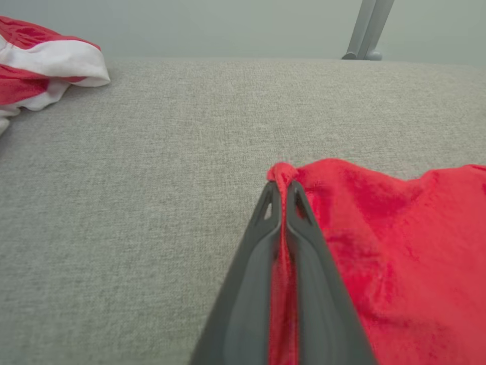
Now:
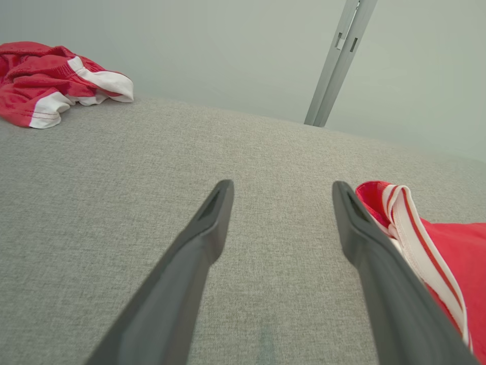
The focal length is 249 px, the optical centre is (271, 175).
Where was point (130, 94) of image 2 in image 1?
[101, 72]
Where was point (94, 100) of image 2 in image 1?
[46, 98]
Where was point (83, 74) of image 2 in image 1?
[7, 58]
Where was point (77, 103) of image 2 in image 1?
[22, 109]
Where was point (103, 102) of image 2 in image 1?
[64, 95]
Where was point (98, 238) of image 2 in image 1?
out of view
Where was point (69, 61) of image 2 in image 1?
out of view
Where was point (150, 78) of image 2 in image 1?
[137, 23]
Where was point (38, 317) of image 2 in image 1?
out of view
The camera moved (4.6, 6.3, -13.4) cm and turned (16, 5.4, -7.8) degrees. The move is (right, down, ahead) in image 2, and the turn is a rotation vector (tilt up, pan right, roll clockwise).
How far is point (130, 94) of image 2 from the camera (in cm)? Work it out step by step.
In image 1: (101, 72)
Lens distortion: small
Without the rotation = (101, 72) rotated by (-16, -5.4, 7.8) degrees = (92, 120)
Disparity in x = 92 − 130 = -38 px
Pixels from centre = 92 − 271 = -179 px
Depth = (focal length × move right − pixels from centre × move ahead) / disparity = (249 × 4.6 − (-179) × (-13.4)) / (-38) = (1145.4 − 2398.6) / (-38) = -1253.2 / (-38) = 33.0 cm
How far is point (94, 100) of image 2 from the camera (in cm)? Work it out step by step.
In image 1: (46, 98)
Lens distortion: too large to triangulate
Estimated depth ≈ 30.7 cm
